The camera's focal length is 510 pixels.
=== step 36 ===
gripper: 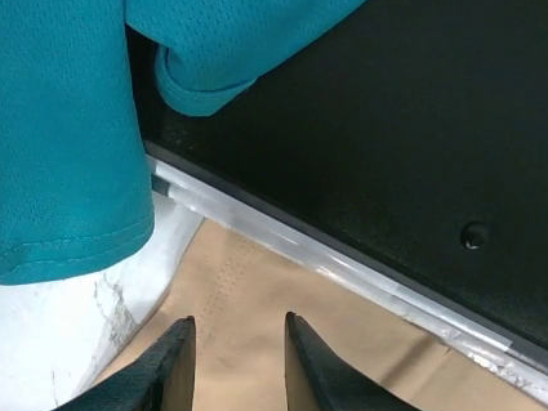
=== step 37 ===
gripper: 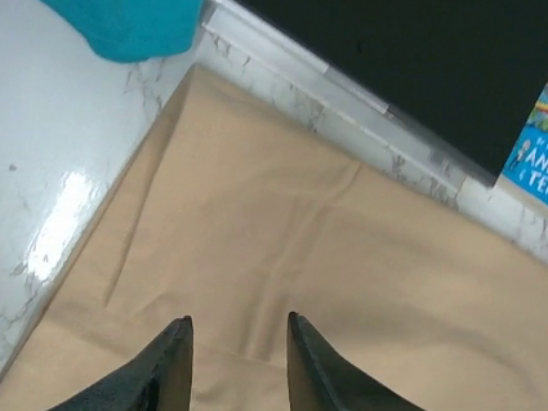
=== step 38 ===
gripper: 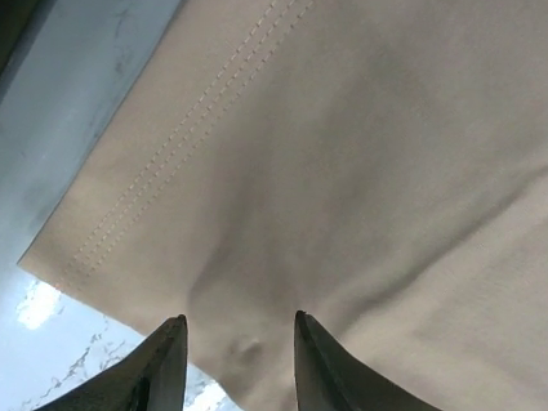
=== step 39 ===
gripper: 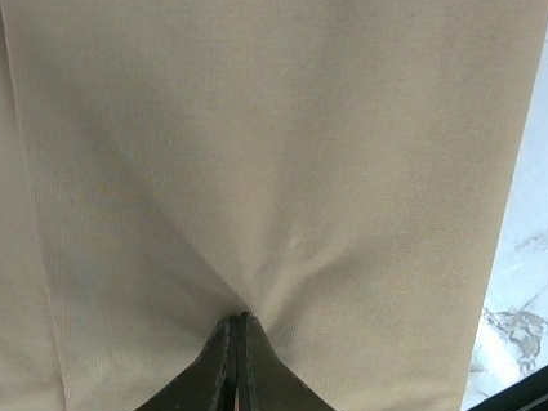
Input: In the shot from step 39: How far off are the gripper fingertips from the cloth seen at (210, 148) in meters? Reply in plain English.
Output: Straight-line range from the fingertips to the cloth seen at (210, 148): 0.053m.
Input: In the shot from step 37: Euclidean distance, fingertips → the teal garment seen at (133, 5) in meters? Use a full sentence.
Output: The teal garment seen at (133, 5) lies roughly 0.189m from the fingertips.
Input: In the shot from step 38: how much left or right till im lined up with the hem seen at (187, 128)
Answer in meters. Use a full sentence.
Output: The lateral shift required before the jaws line up with the hem seen at (187, 128) is 0.013m left.
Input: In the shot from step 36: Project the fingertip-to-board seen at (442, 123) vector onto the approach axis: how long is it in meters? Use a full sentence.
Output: The axial distance from the jaws to the board seen at (442, 123) is 0.035m.
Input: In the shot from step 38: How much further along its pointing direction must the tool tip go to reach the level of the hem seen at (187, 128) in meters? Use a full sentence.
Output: The along-axis distance from the fingertips to the hem seen at (187, 128) works out to 0.036m.
